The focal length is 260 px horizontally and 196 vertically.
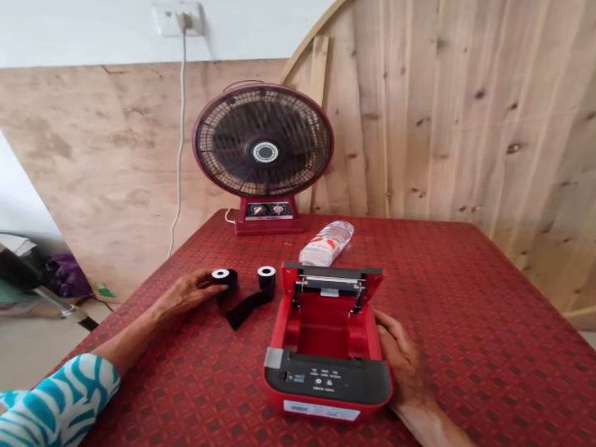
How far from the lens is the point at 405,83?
0.72 meters

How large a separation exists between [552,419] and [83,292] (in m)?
1.72

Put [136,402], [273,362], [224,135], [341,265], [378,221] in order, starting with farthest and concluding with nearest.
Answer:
1. [378,221]
2. [224,135]
3. [341,265]
4. [136,402]
5. [273,362]

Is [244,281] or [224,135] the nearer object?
[244,281]

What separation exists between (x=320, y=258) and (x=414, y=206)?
0.54 meters

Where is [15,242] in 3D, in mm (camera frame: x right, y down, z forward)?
(-1427, 128, 1205)

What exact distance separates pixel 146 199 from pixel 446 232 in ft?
3.28

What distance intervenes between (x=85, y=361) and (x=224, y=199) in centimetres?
76.6

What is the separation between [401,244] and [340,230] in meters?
0.17

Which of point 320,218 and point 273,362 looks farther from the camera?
point 320,218

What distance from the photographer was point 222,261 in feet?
1.81

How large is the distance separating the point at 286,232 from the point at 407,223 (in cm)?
33.6

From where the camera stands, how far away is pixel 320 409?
0.24 meters

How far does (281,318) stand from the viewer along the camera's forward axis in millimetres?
317

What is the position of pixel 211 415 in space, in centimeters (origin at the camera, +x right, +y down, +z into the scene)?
(-9.8, 29.2, 27.1)

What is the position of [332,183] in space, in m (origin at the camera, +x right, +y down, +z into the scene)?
(0.107, -0.164, 0.862)

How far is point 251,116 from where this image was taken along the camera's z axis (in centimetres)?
63.9

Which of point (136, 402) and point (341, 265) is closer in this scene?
point (136, 402)

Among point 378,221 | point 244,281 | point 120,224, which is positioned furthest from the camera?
point 120,224

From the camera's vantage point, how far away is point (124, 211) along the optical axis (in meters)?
1.00

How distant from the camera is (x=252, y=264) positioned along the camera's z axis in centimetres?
54.4

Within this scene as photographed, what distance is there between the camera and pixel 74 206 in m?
0.98

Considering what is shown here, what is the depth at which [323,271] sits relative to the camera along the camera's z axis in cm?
31.5
